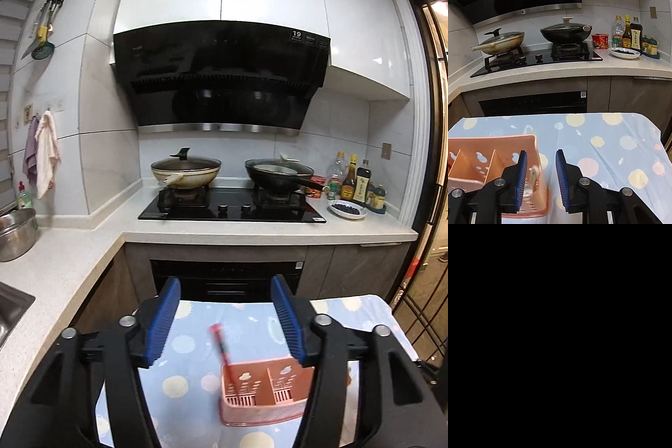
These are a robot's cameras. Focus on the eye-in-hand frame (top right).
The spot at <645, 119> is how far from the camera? Approximately 38.8 cm
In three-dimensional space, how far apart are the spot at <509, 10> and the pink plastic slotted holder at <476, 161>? Approximately 110.3 cm
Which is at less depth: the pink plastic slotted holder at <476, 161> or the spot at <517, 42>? The pink plastic slotted holder at <476, 161>
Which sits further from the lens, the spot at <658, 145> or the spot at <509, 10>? The spot at <509, 10>
